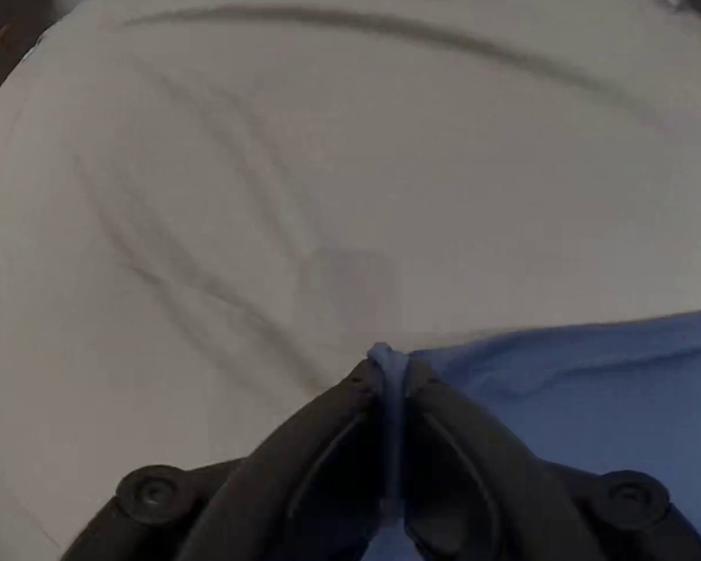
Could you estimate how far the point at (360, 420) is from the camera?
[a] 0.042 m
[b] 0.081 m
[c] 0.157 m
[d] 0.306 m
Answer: b
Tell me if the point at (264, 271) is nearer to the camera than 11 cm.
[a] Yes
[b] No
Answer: b
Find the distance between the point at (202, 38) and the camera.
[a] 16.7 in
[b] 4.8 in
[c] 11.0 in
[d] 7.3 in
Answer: c
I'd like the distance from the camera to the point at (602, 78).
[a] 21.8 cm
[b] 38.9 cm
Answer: a
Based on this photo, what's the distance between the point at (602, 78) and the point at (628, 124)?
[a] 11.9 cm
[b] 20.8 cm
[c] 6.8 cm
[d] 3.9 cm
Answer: c
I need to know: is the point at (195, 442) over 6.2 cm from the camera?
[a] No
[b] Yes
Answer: b
